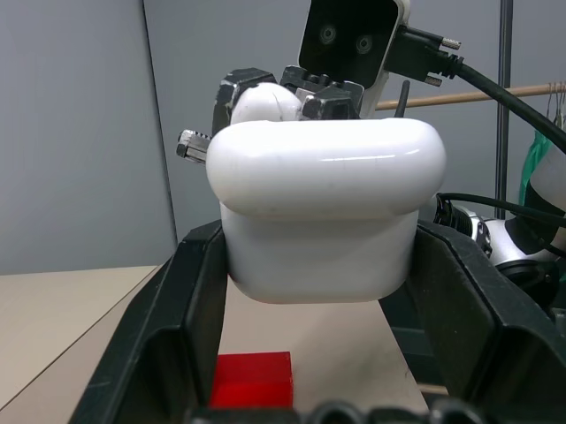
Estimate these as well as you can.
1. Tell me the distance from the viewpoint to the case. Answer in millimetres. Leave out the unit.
74
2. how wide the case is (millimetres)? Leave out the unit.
45
